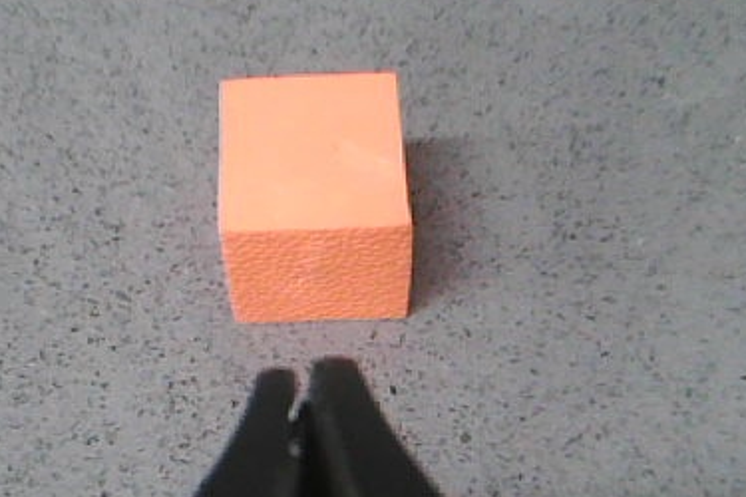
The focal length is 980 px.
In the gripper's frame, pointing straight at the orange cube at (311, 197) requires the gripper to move down.
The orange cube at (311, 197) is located 183 mm from the end effector's fingertips.
